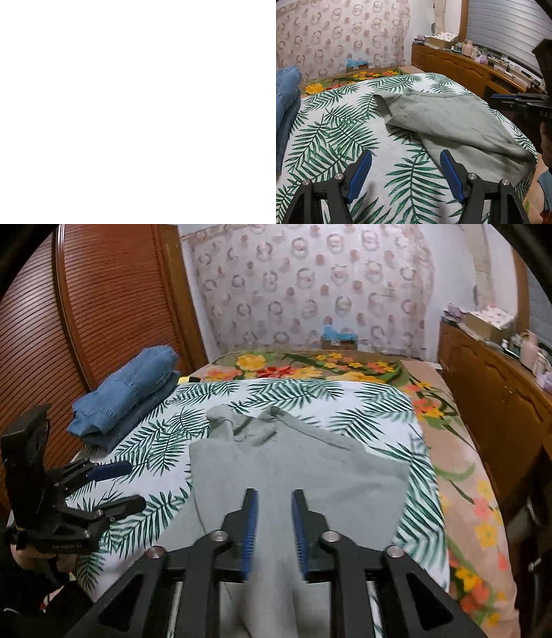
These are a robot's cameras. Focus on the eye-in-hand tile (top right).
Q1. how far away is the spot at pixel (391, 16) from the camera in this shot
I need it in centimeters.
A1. About 154.1 centimeters

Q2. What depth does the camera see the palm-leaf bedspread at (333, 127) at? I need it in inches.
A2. About 7.5 inches

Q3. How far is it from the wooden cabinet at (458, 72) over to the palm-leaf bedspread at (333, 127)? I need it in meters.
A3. About 1.548 meters

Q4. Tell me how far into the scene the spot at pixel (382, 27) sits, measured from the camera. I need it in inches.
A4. About 62.6 inches

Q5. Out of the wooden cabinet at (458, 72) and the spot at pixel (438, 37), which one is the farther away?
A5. The spot at pixel (438, 37)

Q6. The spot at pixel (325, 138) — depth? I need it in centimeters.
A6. About 16.6 centimeters

